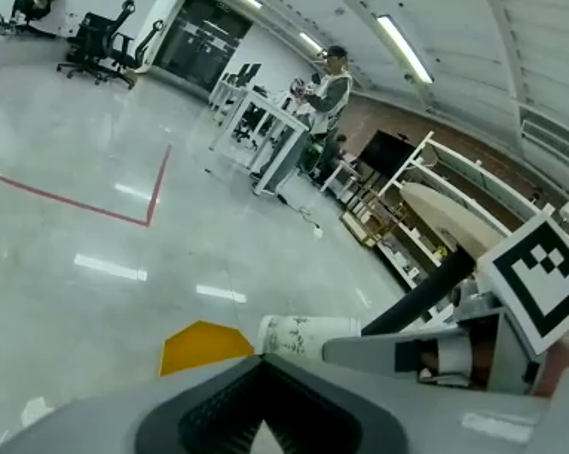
the surface at (443, 171) distance to camera	3.34 m
depth at the surface at (303, 180)	4.41 m
distance camera to the surface at (290, 73)	5.24 m
the surface at (379, 135) distance from the surface at (103, 205)	4.49 m
viewer distance to the surface at (379, 135)	4.07 m
real distance the surface at (75, 79) to the surface at (303, 180)	3.97 m
